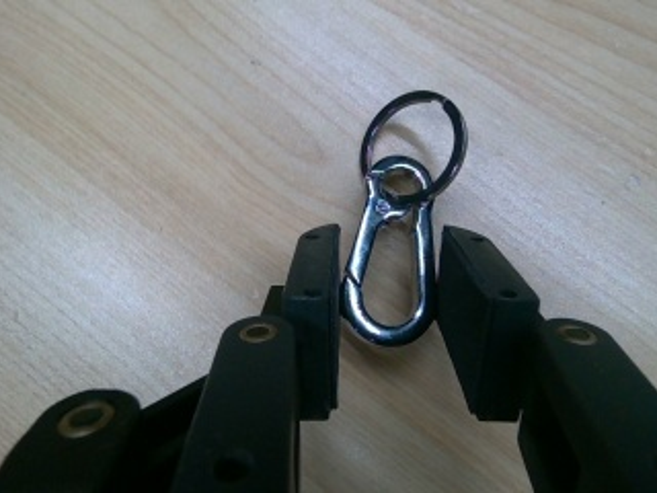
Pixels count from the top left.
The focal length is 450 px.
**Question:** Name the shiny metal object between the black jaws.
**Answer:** It is a silver carabiner clip with a key ring attached.

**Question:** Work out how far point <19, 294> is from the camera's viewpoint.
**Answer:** 12.1 cm, roughly.

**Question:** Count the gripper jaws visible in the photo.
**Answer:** There are two gripper jaws.

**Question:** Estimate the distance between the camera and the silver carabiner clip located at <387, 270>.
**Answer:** The depth is 11.2 cm.

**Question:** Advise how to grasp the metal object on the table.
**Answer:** Close the jaws gently on its long sides.

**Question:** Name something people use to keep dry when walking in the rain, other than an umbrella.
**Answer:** A raincoat.

